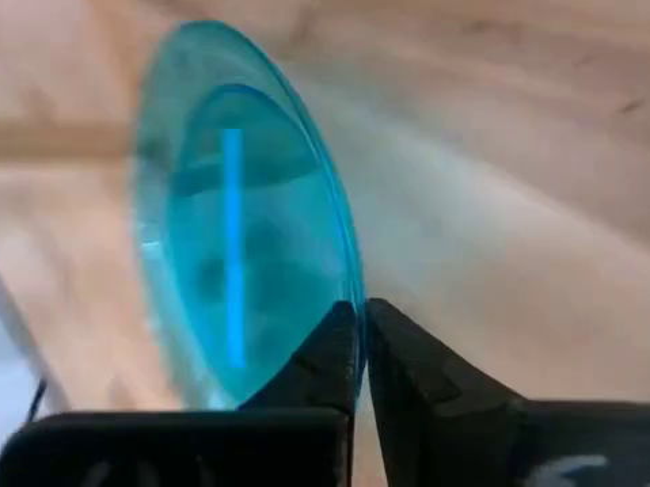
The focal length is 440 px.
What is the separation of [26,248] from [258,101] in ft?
1.085

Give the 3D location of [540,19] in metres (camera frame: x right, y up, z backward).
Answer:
(0.049, 0.051, -0.101)

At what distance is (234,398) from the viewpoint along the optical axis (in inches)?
6.70

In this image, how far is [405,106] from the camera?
0.413 feet

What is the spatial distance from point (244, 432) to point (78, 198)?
0.986 ft

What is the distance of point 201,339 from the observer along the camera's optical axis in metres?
0.184

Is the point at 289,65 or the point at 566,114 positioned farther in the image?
the point at 289,65

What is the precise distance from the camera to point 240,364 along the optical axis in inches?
6.53

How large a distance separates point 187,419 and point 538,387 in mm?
103

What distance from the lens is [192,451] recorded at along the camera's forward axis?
0.036m

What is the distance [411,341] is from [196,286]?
0.405 ft

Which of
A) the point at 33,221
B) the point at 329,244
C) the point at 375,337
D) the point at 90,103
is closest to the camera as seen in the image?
the point at 375,337

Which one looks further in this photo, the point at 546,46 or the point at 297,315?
the point at 297,315

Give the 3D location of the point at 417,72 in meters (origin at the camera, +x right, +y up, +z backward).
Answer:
(0.025, 0.047, -0.122)

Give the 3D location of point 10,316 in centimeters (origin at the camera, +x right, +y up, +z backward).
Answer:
(-32.0, -7.5, -44.2)

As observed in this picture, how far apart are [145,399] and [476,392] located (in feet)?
0.807

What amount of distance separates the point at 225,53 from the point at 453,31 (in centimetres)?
8.1

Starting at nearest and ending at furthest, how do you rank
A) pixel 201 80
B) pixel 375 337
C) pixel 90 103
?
pixel 375 337 < pixel 201 80 < pixel 90 103

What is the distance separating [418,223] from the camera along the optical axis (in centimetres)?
12.8

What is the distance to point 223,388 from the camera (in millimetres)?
176

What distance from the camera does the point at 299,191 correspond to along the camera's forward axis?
0.468 ft

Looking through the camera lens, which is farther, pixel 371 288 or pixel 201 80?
pixel 201 80

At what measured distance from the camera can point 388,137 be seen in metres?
0.131
